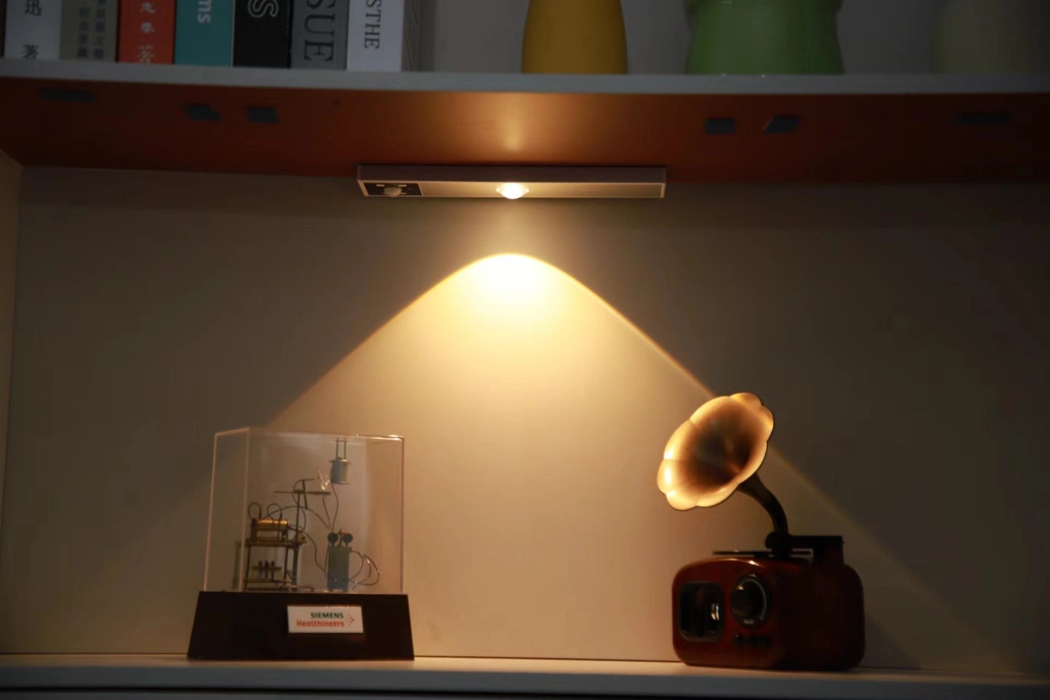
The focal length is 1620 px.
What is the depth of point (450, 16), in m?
1.233
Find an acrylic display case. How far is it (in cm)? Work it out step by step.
Position in the image: (302, 548)
Edge pixels: (292, 657), (315, 435)
Apparent span = √((315 − 292)² + (657 − 435)²) = 223 px
Real span ≈ 15.1 cm
Distance from the camera = focal length × real span ÷ apparent span = 1620 × 15.1 ÷ 223 = 109.7 cm
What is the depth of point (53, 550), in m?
1.168
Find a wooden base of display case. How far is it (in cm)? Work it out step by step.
Position in the image: (301, 626)
Edge pixels: (193, 626), (409, 626)
Apparent span = 409 − 193 = 216 px
Real span ≈ 13.8 cm
Distance from the camera = focal length × real span ÷ apparent span = 1620 × 13.8 ÷ 216 = 103.5 cm
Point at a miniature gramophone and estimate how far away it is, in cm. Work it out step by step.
Position in the image: (761, 583)
Edge pixels: (696, 410), (797, 666)
Apparent span = √((797 − 696)² + (666 − 410)²) = 275 px
Real span ≈ 18.0 cm
Distance from the camera = focal length × real span ÷ apparent span = 1620 × 18.0 ÷ 275 = 106.0 cm
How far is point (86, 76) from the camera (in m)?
1.020
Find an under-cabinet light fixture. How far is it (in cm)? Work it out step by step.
Position in the image: (508, 181)
Edge pixels: (357, 180), (664, 184)
Apparent span = √((664 − 357)² + (184 − 180)²) = 307 px
Real span ≈ 22.3 cm
Distance from the camera = focal length × real span ÷ apparent span = 1620 × 22.3 ÷ 307 = 117.7 cm
